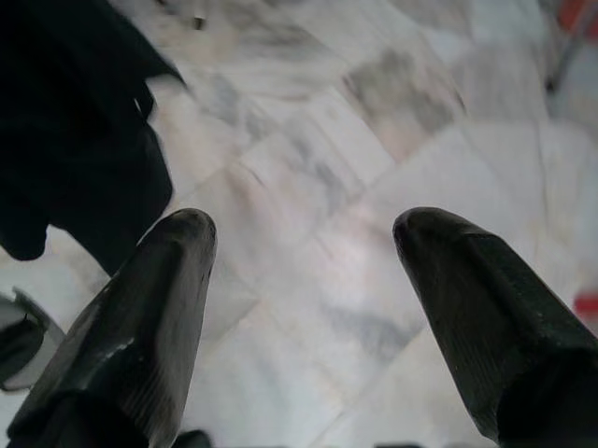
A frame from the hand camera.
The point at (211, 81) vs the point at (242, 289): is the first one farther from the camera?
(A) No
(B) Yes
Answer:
(B)
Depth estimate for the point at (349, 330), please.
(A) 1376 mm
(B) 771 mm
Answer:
(B)
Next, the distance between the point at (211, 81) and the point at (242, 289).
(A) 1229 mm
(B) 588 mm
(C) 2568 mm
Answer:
(B)
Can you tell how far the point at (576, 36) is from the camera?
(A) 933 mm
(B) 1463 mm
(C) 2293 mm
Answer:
(A)
